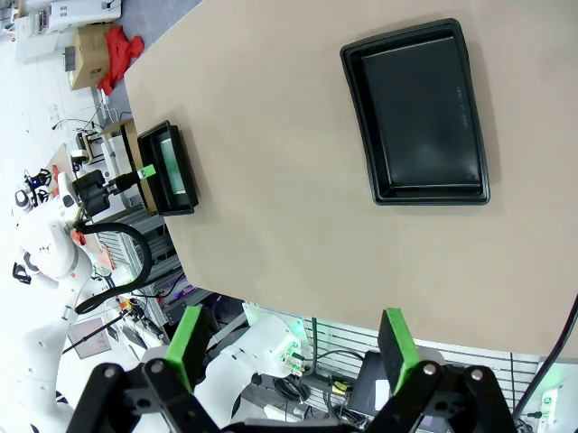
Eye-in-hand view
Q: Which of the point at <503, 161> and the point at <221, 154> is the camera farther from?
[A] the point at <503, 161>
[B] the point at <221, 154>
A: B
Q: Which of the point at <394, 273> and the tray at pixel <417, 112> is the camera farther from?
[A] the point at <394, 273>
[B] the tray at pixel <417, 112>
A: A
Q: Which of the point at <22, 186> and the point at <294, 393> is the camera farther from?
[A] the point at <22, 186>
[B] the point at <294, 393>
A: A
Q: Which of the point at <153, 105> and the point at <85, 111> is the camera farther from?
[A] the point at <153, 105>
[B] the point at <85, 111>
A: B
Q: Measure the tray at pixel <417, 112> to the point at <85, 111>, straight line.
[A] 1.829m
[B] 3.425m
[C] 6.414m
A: B
